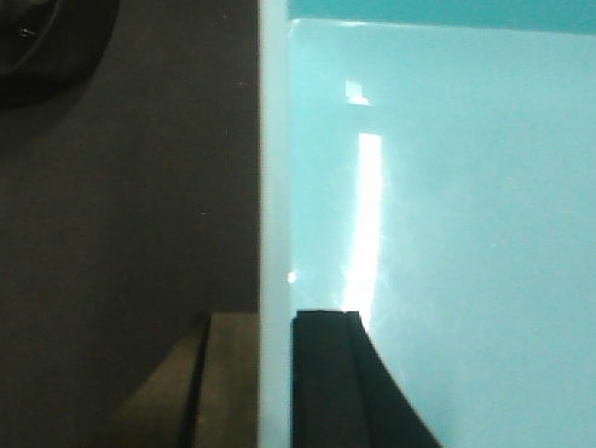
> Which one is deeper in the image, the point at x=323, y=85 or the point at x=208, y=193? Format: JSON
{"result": "point at x=208, y=193"}
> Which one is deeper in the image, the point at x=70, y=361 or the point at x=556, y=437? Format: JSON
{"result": "point at x=70, y=361"}
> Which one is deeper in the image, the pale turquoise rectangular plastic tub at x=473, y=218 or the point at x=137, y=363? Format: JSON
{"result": "point at x=137, y=363"}
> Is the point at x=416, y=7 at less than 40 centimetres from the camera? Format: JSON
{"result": true}
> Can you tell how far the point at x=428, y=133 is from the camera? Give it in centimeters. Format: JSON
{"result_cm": 21.6}
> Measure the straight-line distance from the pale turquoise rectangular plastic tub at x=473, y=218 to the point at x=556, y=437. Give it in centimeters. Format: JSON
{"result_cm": 7.5}
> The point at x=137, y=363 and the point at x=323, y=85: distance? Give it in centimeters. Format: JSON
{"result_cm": 30.3}
